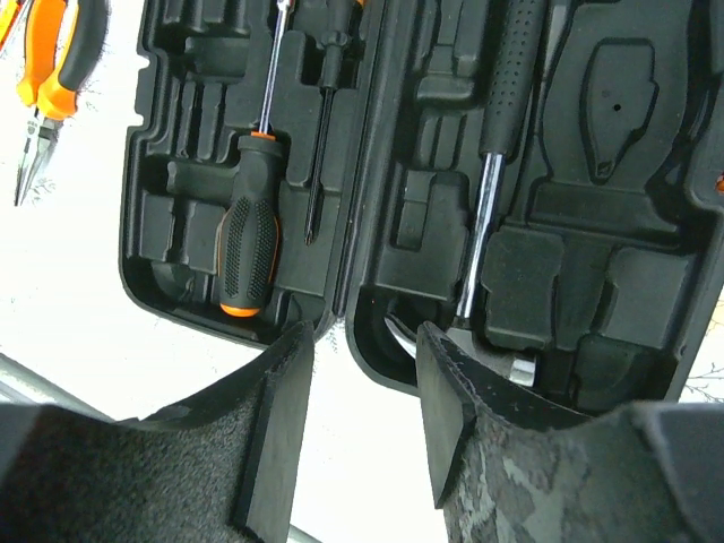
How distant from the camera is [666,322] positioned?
17.5 centimetres

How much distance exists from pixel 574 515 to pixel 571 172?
0.611 ft

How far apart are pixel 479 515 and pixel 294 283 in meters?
0.187

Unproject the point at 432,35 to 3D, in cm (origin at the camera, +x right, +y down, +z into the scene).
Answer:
(3.1, -11.1, 20.3)

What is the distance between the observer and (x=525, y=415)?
0.072 meters

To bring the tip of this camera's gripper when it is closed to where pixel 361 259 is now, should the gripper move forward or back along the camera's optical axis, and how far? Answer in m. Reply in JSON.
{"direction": "forward", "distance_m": 0.065}

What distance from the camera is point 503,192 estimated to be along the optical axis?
0.208 metres

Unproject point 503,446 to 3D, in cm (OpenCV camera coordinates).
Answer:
(1.7, 2.1, 5.5)

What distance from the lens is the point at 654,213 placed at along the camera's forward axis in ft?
0.622

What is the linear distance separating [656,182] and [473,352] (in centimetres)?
10.6

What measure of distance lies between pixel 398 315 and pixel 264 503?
14.3 centimetres

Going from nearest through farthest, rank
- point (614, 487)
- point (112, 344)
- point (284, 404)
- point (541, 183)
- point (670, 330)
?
1. point (614, 487)
2. point (284, 404)
3. point (670, 330)
4. point (541, 183)
5. point (112, 344)

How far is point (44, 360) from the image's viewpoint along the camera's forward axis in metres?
0.339

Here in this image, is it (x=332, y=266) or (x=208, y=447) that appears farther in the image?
(x=332, y=266)

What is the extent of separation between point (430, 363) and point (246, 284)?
0.147 metres

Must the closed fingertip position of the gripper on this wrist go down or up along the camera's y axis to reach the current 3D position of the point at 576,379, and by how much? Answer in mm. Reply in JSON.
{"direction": "down", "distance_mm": 27}

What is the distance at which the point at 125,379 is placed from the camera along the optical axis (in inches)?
12.25

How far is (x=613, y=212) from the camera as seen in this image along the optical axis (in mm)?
195

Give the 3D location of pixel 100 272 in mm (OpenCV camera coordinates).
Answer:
(-191, -3, 315)

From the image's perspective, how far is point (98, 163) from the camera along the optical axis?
31.1cm

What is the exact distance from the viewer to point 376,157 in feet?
0.700

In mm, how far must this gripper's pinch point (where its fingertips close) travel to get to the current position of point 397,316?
70

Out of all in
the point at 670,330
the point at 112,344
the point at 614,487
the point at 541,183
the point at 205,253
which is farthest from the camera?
the point at 112,344

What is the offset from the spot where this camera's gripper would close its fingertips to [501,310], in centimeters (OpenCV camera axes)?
(6.1, -0.3, 4.8)

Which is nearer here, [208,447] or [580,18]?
[208,447]

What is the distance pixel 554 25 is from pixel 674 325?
13.6 centimetres

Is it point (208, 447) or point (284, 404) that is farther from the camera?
point (284, 404)
